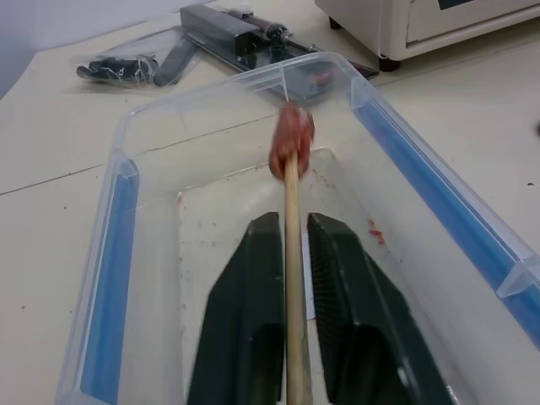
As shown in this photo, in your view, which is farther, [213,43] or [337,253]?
[213,43]

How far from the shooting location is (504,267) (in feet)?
0.332

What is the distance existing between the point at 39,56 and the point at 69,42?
6.0 centimetres

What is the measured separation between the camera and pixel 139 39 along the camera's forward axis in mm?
503

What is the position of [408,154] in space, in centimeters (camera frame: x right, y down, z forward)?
(6.5, -2.3, 14.9)

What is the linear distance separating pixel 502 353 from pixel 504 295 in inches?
1.36

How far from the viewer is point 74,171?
284mm

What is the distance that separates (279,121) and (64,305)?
158 millimetres

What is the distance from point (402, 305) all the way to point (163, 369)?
0.124 meters

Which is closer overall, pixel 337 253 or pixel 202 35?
pixel 337 253

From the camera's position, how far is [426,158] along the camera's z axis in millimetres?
137

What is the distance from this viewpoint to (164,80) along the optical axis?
371 mm

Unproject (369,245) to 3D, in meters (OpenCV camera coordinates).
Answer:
(0.054, 0.022, 0.173)

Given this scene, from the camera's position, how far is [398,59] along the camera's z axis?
0.254 metres

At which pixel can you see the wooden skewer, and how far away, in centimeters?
[292,253], 8.8 centimeters

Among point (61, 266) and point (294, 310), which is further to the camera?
point (61, 266)

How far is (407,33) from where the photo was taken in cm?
24.2

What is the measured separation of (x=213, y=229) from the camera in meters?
0.202
